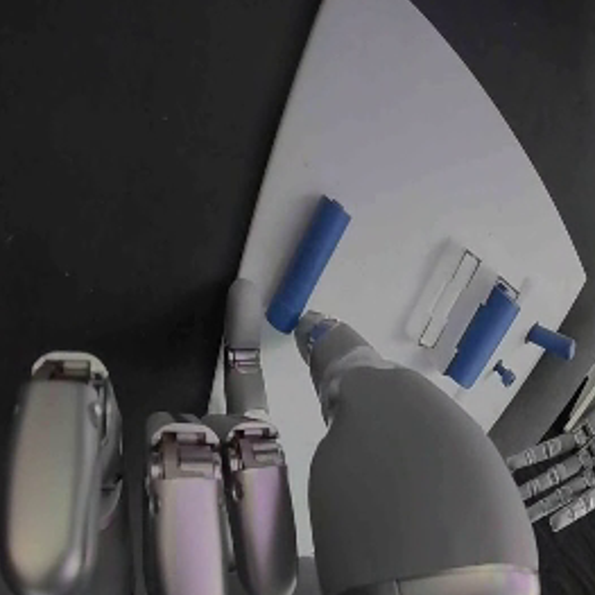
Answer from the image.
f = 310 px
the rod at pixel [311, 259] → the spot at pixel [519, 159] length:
5.9 inches
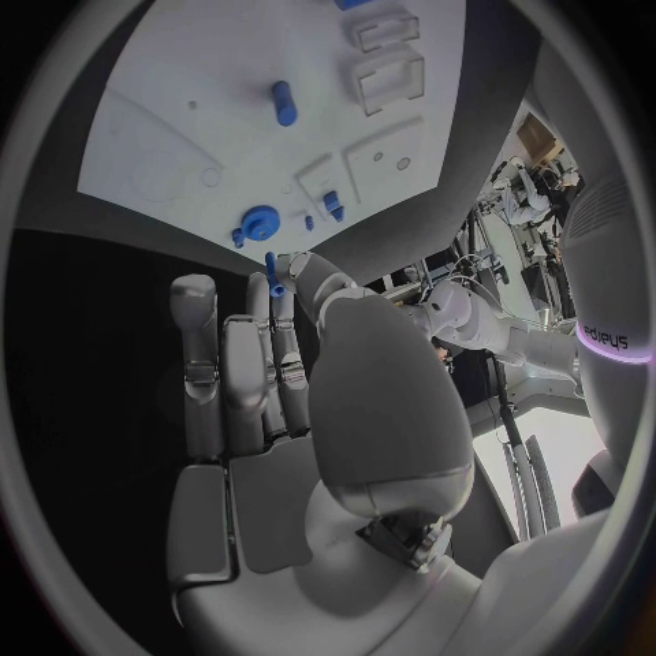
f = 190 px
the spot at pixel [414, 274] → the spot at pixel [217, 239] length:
80.3 inches
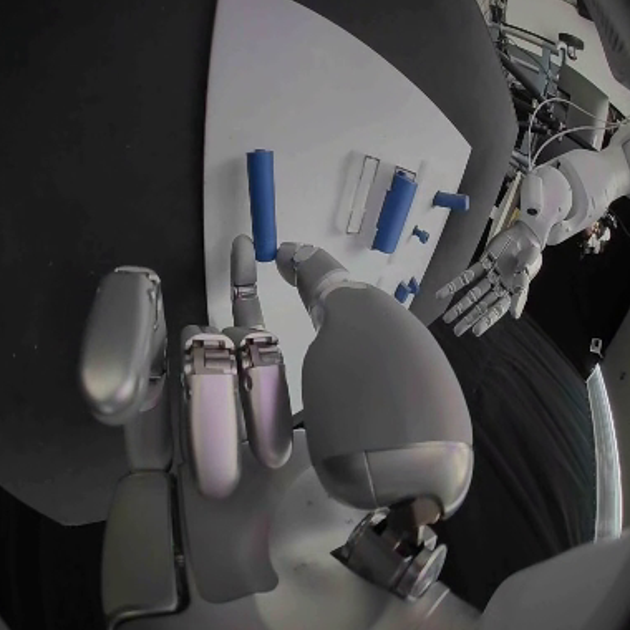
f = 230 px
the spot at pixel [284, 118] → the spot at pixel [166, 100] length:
2.6 inches
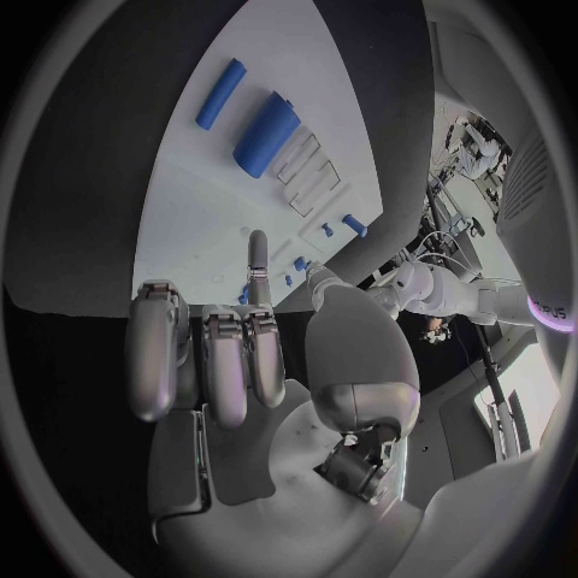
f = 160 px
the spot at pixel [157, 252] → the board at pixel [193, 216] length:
2.6 inches
